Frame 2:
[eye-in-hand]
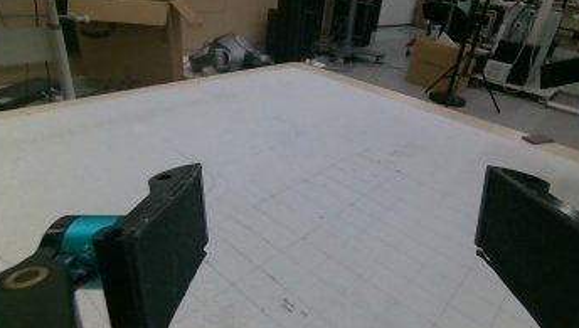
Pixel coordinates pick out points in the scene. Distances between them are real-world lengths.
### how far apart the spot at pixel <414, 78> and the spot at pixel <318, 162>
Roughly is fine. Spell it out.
two hundred ninety centimetres

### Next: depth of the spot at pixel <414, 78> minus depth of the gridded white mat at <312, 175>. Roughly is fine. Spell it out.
two hundred sixty-four centimetres

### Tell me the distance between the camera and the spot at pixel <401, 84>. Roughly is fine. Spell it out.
two hundred eighty-seven centimetres

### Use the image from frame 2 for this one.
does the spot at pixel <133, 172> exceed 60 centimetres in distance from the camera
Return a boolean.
false

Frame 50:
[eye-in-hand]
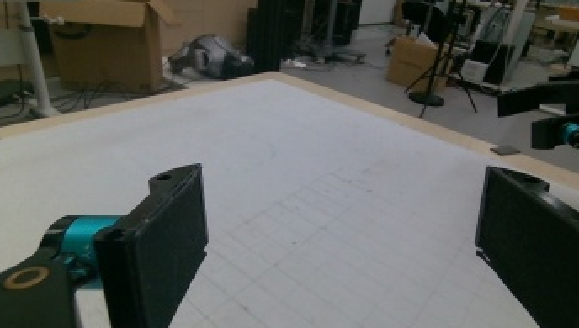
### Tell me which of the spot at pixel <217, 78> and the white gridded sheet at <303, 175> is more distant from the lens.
the spot at pixel <217, 78>

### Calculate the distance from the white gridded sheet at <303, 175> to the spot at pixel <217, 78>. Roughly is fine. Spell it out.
two hundred twenty-eight centimetres

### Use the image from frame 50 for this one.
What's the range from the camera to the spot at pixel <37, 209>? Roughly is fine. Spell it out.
twenty-nine centimetres

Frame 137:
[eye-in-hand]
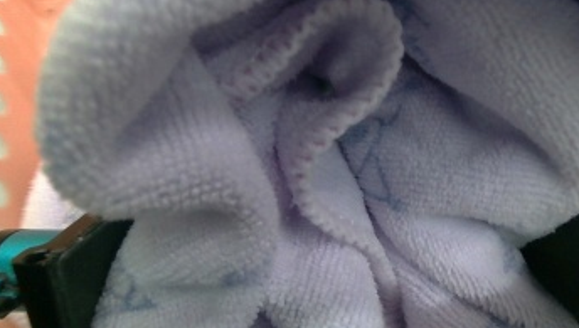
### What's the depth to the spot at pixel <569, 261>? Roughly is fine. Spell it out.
six centimetres

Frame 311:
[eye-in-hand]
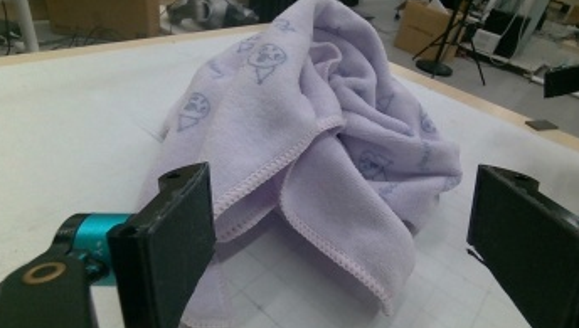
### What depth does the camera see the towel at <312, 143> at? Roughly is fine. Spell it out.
nineteen centimetres

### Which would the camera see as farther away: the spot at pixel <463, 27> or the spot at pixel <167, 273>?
the spot at pixel <463, 27>

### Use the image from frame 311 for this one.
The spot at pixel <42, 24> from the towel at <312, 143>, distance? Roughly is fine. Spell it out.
two hundred forty-nine centimetres

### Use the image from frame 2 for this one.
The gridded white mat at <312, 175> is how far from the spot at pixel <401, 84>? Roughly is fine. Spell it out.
two hundred seventy-seven centimetres

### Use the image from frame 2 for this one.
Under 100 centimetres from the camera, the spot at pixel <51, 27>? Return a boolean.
false

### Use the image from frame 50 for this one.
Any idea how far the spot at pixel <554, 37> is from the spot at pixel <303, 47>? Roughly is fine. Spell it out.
three hundred twenty-seven centimetres

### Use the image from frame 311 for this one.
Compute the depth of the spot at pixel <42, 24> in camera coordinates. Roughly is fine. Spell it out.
two hundred ten centimetres

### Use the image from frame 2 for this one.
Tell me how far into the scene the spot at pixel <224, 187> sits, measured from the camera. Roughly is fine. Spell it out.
twenty-nine centimetres

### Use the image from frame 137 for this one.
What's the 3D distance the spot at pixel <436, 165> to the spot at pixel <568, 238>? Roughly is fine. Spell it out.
three centimetres

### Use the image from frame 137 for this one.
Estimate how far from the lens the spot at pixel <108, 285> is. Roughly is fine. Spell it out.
six centimetres

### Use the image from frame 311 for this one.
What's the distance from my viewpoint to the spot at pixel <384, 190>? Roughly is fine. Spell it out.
twenty-two centimetres

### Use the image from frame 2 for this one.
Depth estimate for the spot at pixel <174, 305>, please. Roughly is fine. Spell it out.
eight centimetres

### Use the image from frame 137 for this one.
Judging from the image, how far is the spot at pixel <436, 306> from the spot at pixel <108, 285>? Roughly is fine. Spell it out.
six centimetres

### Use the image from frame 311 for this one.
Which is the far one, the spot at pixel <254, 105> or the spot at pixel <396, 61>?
the spot at pixel <396, 61>

